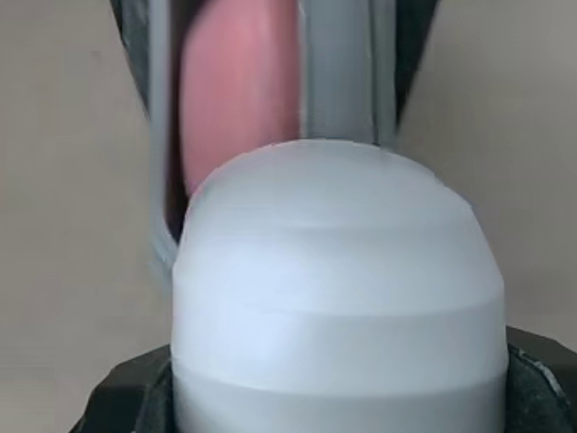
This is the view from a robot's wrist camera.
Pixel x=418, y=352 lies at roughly 71 millimeters from the camera.
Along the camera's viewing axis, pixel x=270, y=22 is 101 millimeters out.
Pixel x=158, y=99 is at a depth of 105 millimeters.
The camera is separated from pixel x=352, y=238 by 74 millimeters.
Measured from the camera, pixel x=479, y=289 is 76 millimeters away.
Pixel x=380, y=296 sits 72 millimeters from the camera.
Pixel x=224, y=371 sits 73 millimeters from the camera.
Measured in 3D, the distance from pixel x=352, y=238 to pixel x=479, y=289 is 16 millimeters.
